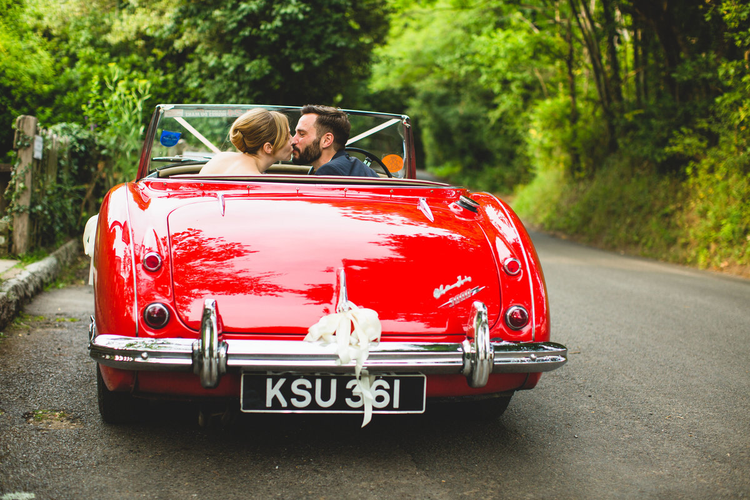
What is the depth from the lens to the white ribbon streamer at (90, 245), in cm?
350.9
